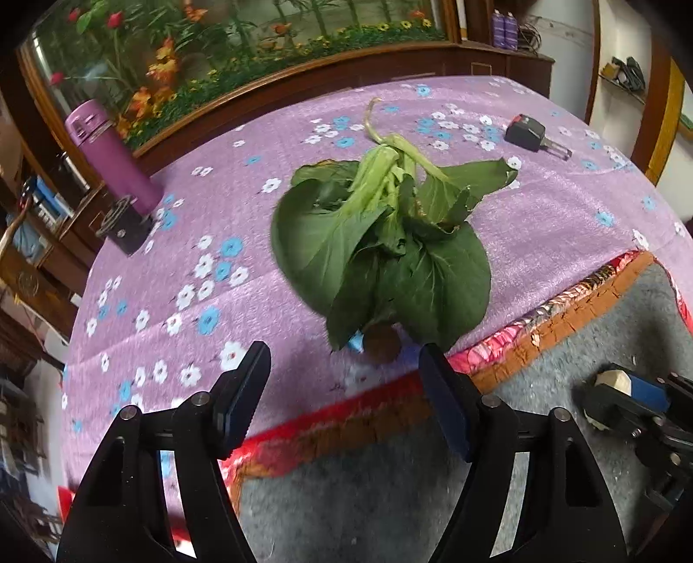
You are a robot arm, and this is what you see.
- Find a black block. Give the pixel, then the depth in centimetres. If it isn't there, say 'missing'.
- <128, 225>, 26.4 centimeters
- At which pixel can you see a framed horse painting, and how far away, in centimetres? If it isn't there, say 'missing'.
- missing
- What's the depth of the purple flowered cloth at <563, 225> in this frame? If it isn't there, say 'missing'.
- 16.7 centimeters.
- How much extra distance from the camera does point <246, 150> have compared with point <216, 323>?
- 15.8 centimeters.
